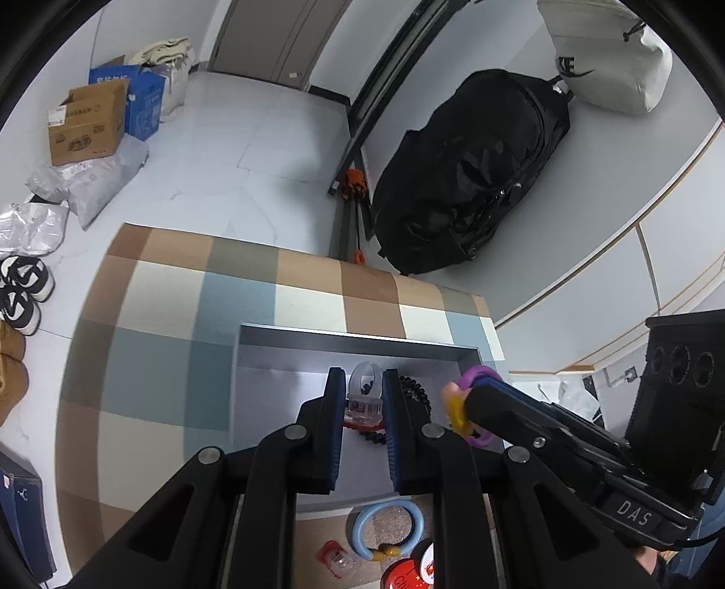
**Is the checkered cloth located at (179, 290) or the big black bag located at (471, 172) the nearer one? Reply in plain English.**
the checkered cloth

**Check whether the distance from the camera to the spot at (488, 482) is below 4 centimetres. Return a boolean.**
false

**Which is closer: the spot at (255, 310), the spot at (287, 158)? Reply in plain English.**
Going with the spot at (255, 310).

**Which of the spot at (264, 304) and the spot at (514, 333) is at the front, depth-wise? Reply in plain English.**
Should be the spot at (264, 304).

